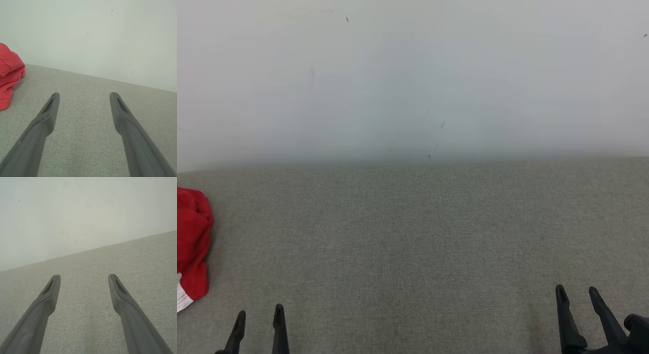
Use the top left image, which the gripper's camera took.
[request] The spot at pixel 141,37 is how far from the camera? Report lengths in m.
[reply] Roughly 0.592 metres from the viewpoint.
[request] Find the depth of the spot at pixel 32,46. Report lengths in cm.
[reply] The depth is 60.7 centimetres.
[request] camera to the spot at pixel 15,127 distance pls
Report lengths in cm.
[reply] That's 21.4 centimetres.
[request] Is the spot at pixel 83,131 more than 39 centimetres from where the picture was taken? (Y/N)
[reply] N
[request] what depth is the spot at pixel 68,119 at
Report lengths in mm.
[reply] Somewhere near 251 millimetres.
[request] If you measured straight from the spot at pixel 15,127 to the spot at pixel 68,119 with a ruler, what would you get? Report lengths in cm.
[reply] Around 9.7 centimetres, point to point.
